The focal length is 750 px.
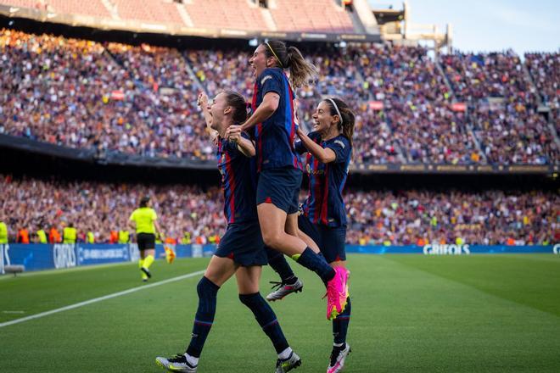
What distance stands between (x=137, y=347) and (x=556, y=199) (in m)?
48.6

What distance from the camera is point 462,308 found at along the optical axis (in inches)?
460

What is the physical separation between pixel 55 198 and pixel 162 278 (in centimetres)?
2044

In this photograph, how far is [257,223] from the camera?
596 cm

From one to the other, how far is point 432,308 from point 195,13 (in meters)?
46.1

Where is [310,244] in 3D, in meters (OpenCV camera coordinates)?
(0.27, 0.51, 6.63)

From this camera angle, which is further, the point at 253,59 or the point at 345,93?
the point at 345,93

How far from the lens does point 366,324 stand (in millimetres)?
9750

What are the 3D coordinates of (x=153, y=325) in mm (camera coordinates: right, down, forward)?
(-1615, 1777, 9570)

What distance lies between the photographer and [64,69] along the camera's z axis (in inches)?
1742

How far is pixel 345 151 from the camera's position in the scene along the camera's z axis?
6.95 metres

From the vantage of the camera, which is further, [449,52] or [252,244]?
[449,52]

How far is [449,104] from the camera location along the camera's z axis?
52.7 m

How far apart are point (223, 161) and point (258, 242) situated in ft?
2.35

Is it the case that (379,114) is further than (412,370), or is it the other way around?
(379,114)

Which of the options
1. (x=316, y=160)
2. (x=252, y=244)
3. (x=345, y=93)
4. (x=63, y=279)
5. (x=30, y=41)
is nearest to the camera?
(x=252, y=244)

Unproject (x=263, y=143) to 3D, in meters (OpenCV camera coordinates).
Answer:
(-0.13, -0.35, 6.09)

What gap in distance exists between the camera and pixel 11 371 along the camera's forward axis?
244 inches

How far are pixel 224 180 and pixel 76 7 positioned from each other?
47.0 m

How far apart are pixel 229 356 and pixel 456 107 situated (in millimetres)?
47773

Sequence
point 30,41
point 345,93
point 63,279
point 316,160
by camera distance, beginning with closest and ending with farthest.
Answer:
point 316,160, point 63,279, point 30,41, point 345,93

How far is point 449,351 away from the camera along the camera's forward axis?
7.30 m

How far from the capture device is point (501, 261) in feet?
102
